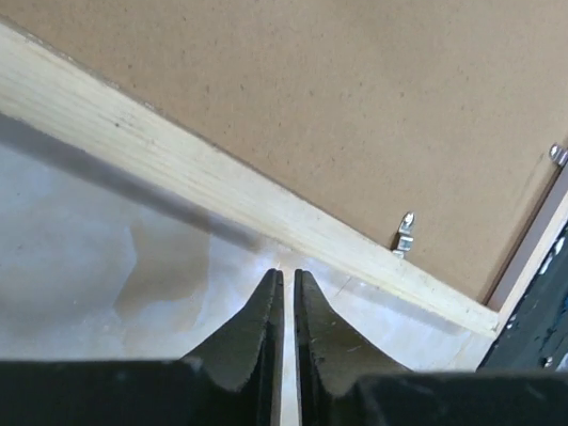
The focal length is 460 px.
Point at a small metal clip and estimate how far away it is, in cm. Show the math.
Position in the image: (403, 245)
Edge pixels: (399, 257), (413, 212)
Span in the image = √((413 - 399)² + (257 - 212)²) = 47 px
Actual span ≈ 2.0 cm
Depth = focal length × actual span / span in the image = 460 × 2.0 / 47 = 19.6 cm
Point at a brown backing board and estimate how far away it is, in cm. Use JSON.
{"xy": [393, 83], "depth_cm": 16.9}
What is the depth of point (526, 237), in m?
0.26
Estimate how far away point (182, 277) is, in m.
0.15
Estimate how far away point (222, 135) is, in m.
0.14
